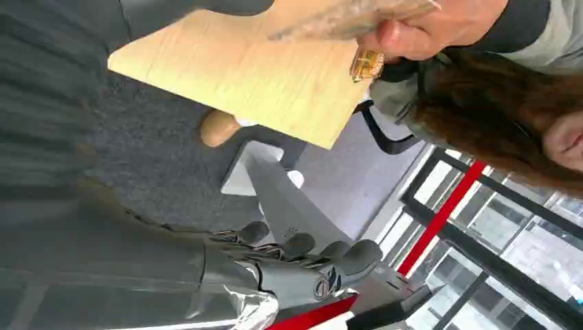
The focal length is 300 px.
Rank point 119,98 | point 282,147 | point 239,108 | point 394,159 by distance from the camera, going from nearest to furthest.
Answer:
point 239,108 < point 119,98 < point 282,147 < point 394,159

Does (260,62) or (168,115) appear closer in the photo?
(260,62)

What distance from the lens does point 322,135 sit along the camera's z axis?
568mm

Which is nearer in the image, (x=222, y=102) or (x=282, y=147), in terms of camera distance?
(x=222, y=102)

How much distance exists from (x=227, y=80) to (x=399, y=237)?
2.633m

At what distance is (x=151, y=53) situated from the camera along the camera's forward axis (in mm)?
312

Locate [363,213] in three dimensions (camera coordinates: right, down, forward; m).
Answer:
(0.629, 0.407, 2.620)

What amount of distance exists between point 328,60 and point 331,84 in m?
0.048

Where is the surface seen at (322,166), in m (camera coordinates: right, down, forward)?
(0.192, -0.003, 1.902)

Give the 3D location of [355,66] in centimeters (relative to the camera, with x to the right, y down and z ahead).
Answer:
(11.0, -17.3, 50.9)

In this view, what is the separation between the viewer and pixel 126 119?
3.485ft

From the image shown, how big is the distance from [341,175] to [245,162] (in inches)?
33.95

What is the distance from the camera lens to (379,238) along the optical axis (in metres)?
2.709

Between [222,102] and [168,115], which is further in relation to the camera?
[168,115]

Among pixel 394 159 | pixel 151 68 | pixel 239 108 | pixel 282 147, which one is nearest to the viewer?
pixel 151 68

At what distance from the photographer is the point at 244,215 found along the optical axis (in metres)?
1.747

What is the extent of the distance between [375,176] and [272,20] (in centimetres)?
212.0

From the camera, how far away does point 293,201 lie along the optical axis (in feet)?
4.117

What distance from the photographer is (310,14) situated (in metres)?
0.402

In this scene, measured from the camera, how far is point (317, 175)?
6.321 ft

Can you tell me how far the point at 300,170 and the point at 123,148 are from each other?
97.6 centimetres

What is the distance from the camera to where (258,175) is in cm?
138.2

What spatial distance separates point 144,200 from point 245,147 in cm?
50.3
